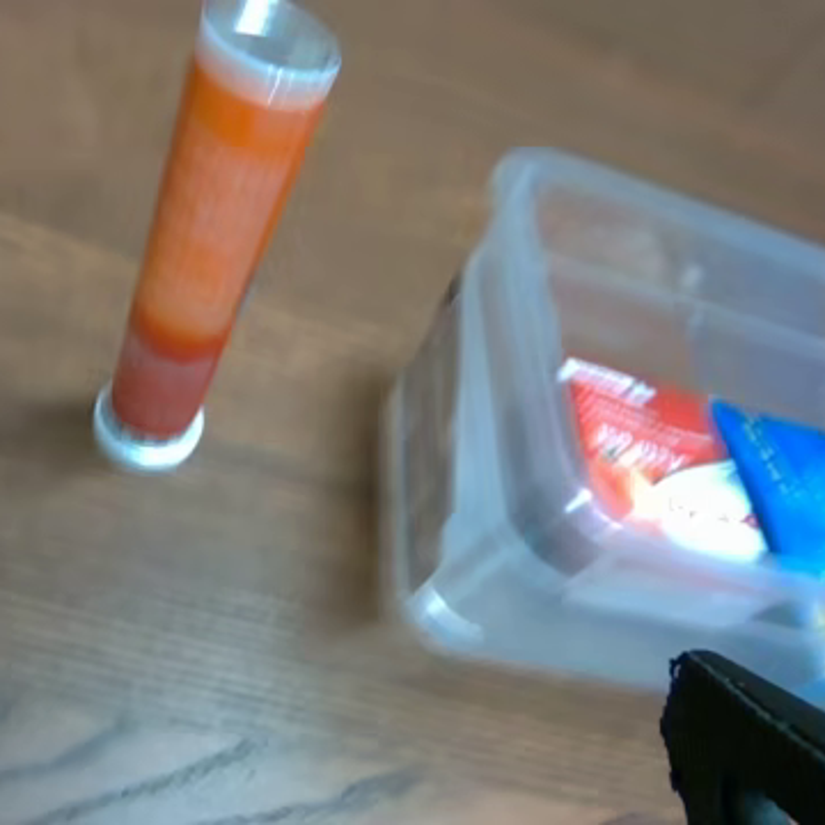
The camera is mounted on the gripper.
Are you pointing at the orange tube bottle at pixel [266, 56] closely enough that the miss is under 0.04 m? Nope
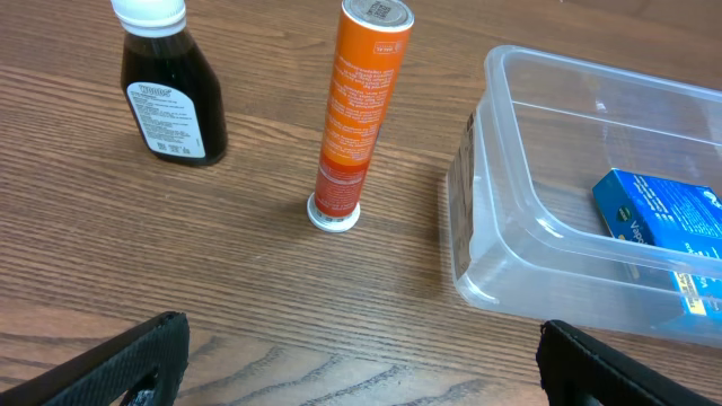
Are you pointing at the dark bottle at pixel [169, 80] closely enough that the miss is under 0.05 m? Nope
